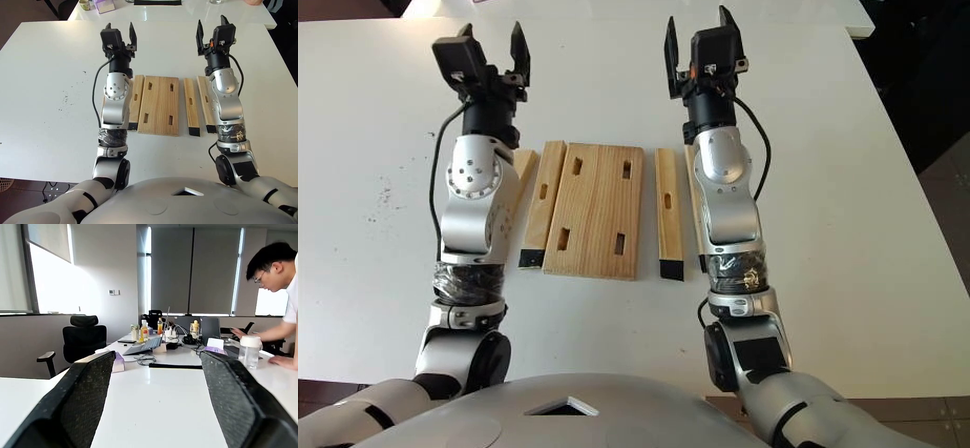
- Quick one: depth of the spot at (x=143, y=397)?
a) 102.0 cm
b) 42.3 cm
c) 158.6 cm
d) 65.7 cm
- b
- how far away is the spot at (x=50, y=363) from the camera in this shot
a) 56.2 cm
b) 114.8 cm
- b
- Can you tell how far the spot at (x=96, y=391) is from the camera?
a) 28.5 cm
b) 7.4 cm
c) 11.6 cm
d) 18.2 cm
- b
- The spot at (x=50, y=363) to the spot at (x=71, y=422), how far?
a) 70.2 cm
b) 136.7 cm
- b
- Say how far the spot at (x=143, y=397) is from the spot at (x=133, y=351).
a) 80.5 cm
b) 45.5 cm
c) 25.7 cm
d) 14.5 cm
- b
